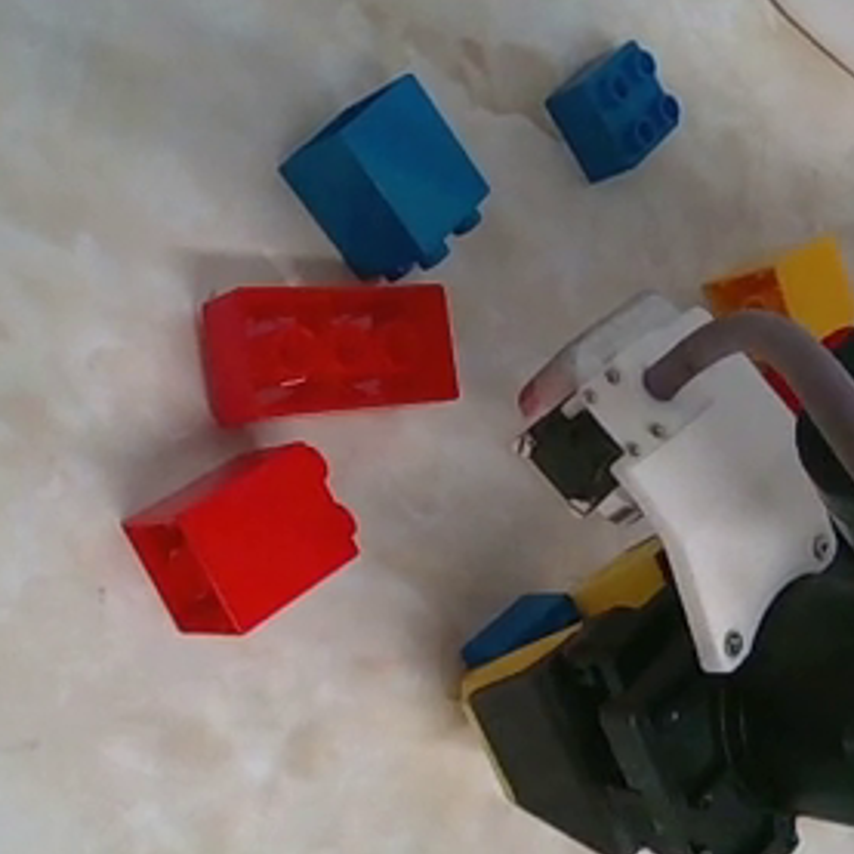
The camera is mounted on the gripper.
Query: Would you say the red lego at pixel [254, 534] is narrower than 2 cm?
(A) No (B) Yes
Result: (A) No
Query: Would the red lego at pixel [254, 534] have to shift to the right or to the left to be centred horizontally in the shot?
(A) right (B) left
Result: (A) right
